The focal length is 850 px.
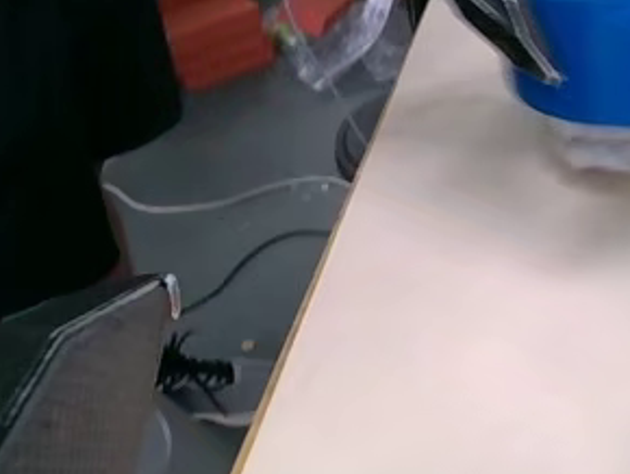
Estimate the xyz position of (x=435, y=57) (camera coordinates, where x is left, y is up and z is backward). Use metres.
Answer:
(-0.067, 0.099, -0.467)

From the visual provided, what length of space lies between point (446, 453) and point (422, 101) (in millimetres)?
217

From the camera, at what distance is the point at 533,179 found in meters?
0.369

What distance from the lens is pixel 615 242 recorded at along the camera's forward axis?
1.078 feet

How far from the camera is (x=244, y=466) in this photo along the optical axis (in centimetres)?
28.0

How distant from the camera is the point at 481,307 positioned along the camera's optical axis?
31.4 cm

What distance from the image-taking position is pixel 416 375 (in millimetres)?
296

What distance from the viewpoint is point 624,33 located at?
23.9cm

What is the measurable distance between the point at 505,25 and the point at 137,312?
7.34 inches

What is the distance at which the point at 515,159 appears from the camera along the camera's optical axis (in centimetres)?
38.3

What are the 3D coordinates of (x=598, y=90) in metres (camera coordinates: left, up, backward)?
(-0.087, 0.045, -0.253)

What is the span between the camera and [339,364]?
306 millimetres

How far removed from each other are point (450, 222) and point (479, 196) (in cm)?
2.1

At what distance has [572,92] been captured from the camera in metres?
0.258

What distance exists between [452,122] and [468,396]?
0.172 m

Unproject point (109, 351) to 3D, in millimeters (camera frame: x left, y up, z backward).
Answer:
(20, -11, -86)
